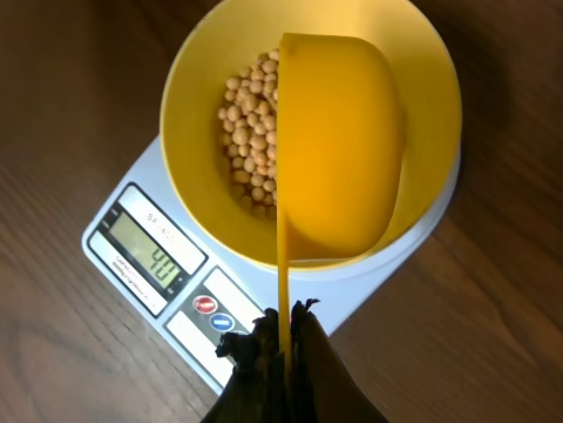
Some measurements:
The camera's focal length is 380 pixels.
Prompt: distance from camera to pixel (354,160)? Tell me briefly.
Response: Pixel (354,160) is at a depth of 3.3 inches.

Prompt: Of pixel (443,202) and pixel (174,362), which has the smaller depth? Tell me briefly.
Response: Of pixel (443,202) and pixel (174,362), the camera is closer to pixel (443,202).

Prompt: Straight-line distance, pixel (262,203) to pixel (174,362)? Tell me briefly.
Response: From pixel (262,203) to pixel (174,362) it is 5.2 inches.

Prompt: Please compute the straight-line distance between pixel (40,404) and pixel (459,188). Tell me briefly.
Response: Pixel (40,404) and pixel (459,188) are 12.4 inches apart.

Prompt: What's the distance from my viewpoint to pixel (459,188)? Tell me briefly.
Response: From where the picture was taken, pixel (459,188) is about 8.6 inches away.

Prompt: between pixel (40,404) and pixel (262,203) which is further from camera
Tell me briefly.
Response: Comparing pixel (40,404) with pixel (262,203), the object at greater depth is pixel (40,404).

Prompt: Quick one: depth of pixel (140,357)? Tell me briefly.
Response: Pixel (140,357) is at a depth of 9.9 inches.

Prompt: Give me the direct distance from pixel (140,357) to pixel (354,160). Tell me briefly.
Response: A string stretched from pixel (140,357) to pixel (354,160) would measure 9.0 inches.

